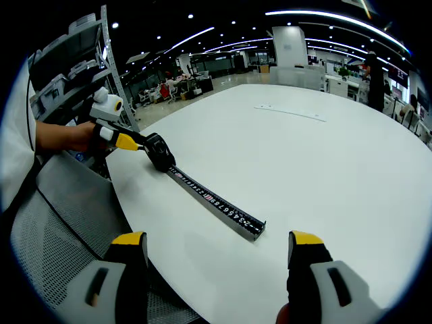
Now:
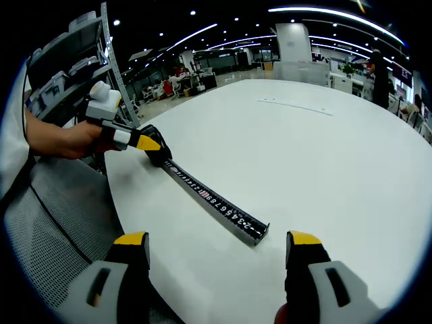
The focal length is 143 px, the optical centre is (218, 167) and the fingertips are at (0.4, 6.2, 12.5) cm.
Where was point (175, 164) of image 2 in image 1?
[180, 170]
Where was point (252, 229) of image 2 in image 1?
[251, 226]
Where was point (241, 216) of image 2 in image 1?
[242, 215]
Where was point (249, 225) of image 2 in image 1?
[248, 223]
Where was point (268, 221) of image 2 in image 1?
[265, 219]
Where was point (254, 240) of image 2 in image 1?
[253, 235]
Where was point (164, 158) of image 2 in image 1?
[168, 165]
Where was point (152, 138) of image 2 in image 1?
[157, 146]
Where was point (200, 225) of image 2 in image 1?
[205, 224]
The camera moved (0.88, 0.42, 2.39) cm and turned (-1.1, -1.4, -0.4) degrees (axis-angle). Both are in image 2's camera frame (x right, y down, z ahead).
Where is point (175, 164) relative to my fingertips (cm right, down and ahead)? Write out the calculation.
Match in image 1: (180, 170)
Lens distortion: small
With the camera's turn undone = (180, 170) rotated by (1.1, 1.4, 0.4) degrees = (184, 167)
Disparity in x = 184 - 175 = 9 px, too small to triangulate
Depth by eye ≈ 28.1 cm
Right of the camera ≈ -8.7 cm
Down from the camera ≈ -0.6 cm
From the fingertips = (right, down, depth) - fingertips = (-8.7, -0.6, 28.1) - (0.4, 6.2, 12.5) = (-9.1, -6.8, 15.6) cm
Between the fingers? no
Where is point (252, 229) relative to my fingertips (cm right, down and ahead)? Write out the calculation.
Match in image 1: (251, 226)
Lens distortion: small
With the camera's turn undone = (251, 226) rotated by (1.1, 1.4, 0.4) degrees = (254, 223)
Disparity in y = 223 - 229 = -6 px, too small to triangulate
Depth by eye ≈ 14.7 cm
Right of the camera ≈ 3.8 cm
Down from the camera ≈ 7.0 cm
From the fingertips = (right, down, depth) - fingertips = (3.8, 7.0, 14.7) - (0.4, 6.2, 12.5) = (3.4, 0.8, 2.2) cm
Between the fingers? no
